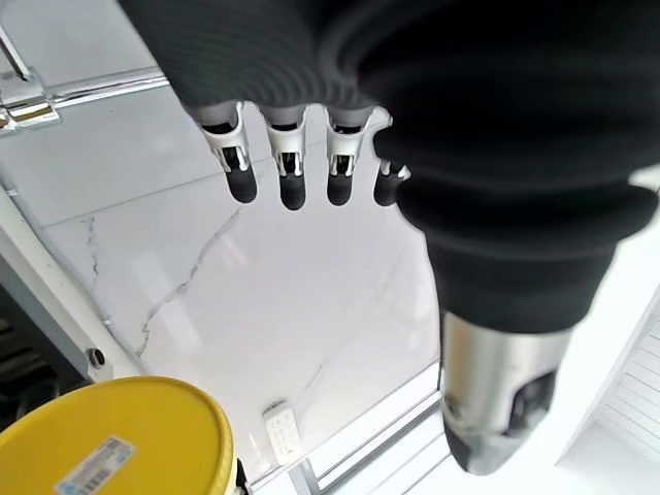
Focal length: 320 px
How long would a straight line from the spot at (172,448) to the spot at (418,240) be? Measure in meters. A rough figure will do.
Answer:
0.71 meters
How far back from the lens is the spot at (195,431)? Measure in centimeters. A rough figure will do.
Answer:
27 centimeters
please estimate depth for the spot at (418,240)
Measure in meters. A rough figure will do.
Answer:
0.84 meters
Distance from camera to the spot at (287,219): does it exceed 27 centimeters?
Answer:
yes
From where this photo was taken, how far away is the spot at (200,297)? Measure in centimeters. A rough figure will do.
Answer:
58 centimeters
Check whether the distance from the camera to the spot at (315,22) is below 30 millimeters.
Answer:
no
